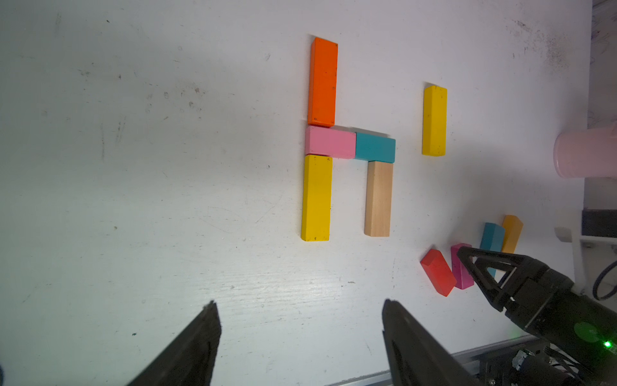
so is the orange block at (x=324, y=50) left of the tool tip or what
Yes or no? No
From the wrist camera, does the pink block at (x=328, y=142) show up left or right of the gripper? Right
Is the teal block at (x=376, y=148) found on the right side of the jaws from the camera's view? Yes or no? Yes
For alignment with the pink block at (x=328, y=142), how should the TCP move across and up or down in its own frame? Right: 2.6 cm, up: 2.4 cm
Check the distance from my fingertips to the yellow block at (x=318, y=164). 16.3 cm
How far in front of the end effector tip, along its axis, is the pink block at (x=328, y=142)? 17.6 cm
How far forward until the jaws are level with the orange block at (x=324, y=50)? 21.9 cm
